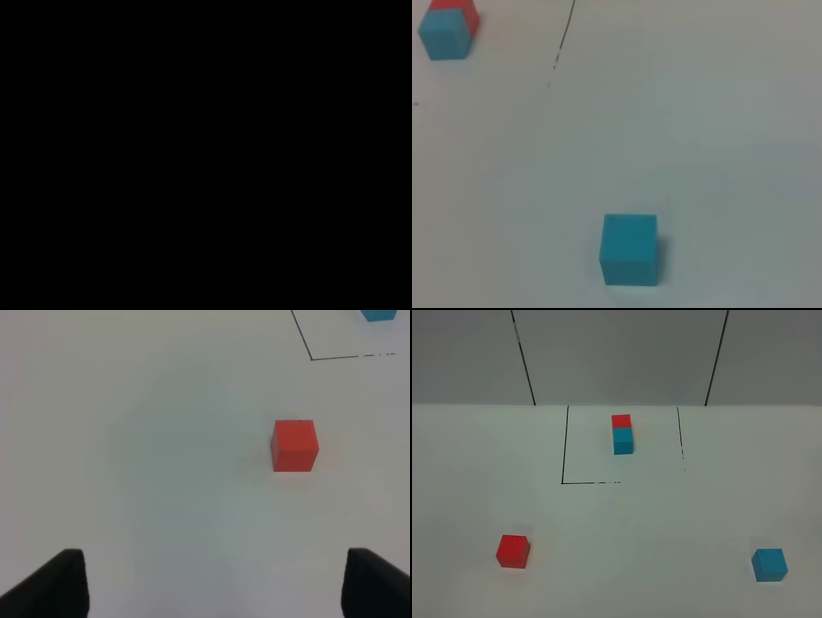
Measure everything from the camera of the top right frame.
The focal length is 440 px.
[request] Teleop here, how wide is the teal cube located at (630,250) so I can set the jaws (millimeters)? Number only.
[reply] 48
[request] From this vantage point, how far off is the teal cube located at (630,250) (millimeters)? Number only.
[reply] 364
